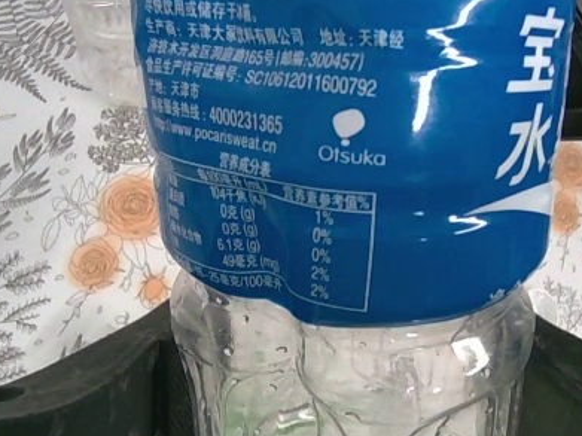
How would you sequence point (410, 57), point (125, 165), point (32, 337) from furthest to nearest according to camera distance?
point (125, 165)
point (32, 337)
point (410, 57)

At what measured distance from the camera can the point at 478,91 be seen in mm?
64

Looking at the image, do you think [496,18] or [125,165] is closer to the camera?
[496,18]

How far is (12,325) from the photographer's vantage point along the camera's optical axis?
34.3cm

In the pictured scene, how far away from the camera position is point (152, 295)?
1.183 feet

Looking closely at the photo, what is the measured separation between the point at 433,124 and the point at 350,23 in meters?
0.01

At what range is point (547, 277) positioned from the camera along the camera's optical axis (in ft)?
1.35

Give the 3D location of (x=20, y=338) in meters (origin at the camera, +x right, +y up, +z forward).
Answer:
(-0.152, -0.068, 0.342)

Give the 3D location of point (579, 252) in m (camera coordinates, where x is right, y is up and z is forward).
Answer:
(0.218, -0.026, 0.420)

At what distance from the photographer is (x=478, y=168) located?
0.220 ft

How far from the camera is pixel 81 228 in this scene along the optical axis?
0.36m

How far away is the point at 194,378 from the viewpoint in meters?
0.10

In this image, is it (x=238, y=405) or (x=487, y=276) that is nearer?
(x=487, y=276)

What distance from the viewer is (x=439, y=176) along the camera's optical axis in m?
0.07

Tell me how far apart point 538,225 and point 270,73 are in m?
0.04

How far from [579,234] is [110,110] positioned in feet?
1.14

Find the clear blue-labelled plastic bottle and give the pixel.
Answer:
(350, 124)
